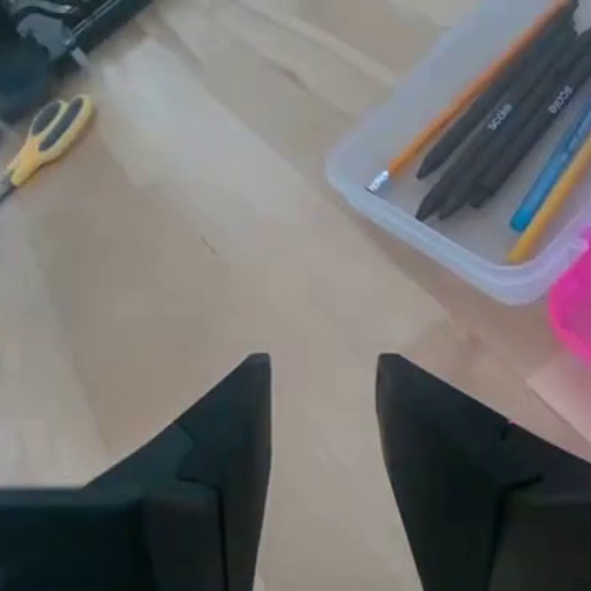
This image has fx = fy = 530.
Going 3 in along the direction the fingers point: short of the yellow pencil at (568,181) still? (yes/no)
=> yes
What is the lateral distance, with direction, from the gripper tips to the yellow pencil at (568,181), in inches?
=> right by 5 in
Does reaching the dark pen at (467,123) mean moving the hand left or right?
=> right
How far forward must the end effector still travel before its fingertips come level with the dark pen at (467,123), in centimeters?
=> approximately 21 cm
